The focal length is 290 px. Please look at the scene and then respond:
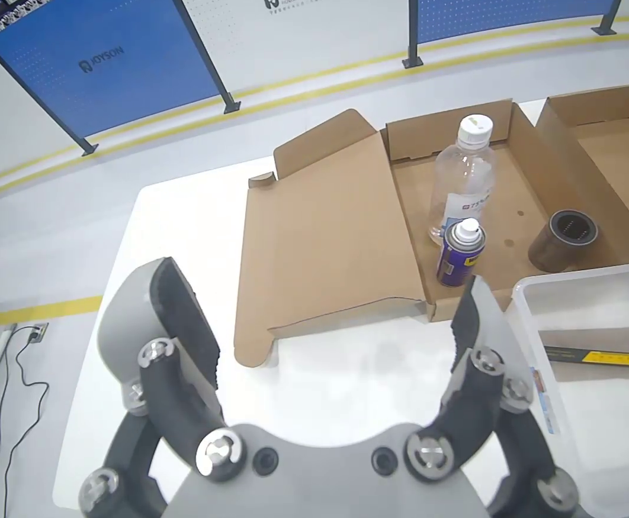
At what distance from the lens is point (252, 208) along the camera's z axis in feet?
1.741

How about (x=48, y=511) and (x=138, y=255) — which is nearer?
(x=138, y=255)

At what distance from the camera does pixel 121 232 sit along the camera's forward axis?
6.206 feet

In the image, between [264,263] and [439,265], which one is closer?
[439,265]

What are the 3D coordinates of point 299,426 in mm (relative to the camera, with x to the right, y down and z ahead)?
(-18, 204, 340)

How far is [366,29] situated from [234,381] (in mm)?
2440

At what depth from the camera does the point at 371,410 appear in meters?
0.329

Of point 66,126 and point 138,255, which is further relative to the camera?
point 66,126

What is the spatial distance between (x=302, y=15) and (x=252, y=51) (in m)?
0.442

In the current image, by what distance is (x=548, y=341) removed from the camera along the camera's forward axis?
313 millimetres

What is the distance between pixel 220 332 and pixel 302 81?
242.0cm

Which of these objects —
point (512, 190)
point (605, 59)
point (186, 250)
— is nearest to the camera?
point (512, 190)

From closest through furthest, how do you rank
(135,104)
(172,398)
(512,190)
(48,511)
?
1. (172,398)
2. (512,190)
3. (48,511)
4. (135,104)

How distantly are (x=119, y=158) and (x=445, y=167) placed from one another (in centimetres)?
288.2

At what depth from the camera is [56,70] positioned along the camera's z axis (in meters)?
2.084

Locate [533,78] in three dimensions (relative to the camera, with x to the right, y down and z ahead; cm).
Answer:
(141.1, -116.7, 168.9)

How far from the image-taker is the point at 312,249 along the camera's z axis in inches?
16.67

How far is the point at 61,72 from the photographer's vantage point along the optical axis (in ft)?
6.907

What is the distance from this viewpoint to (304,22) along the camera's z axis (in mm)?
1916

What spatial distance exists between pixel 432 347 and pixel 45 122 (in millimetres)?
3616

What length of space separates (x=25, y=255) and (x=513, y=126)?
2.965 metres

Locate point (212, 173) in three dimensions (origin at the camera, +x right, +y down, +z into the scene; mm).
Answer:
(-223, -187, 623)

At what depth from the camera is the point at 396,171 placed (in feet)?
1.630
